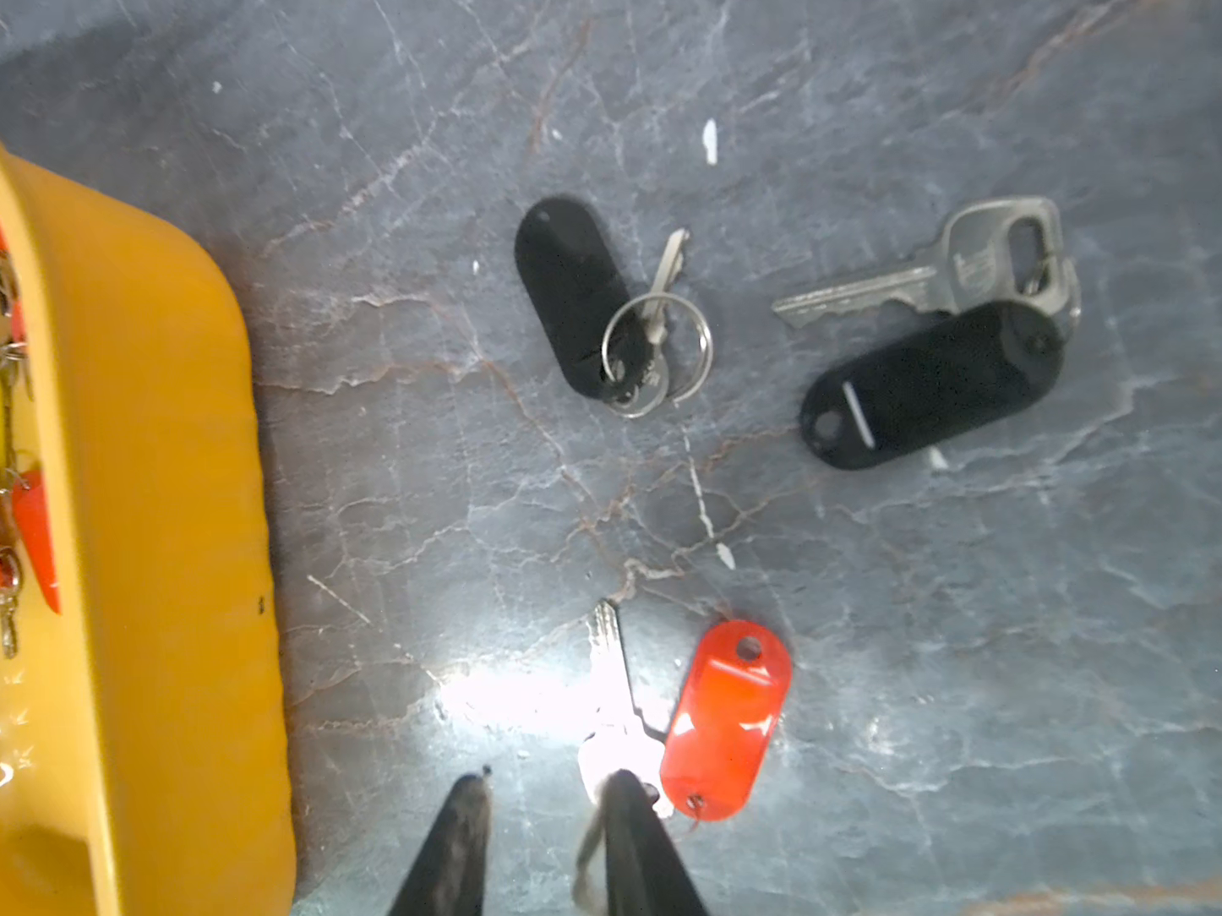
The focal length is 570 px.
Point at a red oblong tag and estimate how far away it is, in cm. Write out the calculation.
Position in the image: (734, 693)
Opposite edges: (690, 816), (759, 625)
Size in the image = sqrt((759 - 690)^2 + (816 - 625)^2) = 203 px
True size: about 4.9 cm
Depth = focal length * true size / size in the image = 570 * 4.9 / 203 = 13.8 cm
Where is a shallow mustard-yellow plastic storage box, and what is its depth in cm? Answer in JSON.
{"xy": [41, 809], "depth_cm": 22.0}
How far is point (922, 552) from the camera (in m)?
0.126
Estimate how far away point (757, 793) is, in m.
0.141
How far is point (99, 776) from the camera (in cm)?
11.3
